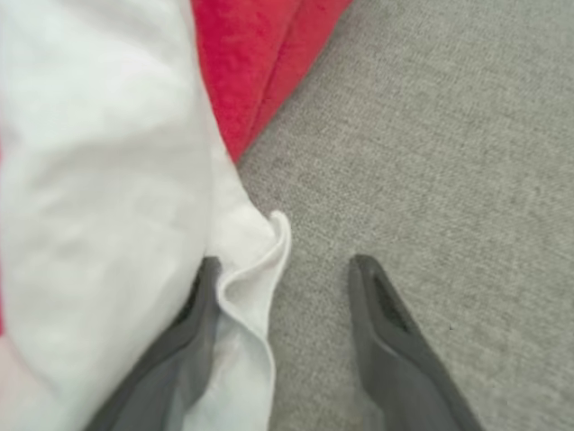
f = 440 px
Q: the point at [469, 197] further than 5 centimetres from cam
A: yes
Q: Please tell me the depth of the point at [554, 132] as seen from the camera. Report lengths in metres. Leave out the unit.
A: 0.134
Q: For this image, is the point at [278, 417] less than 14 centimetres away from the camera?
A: yes
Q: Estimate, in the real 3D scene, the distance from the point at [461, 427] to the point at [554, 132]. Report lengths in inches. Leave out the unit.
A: 4.0
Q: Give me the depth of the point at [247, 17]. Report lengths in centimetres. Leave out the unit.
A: 9.8
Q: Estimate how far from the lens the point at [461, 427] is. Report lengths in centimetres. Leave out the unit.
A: 6.7
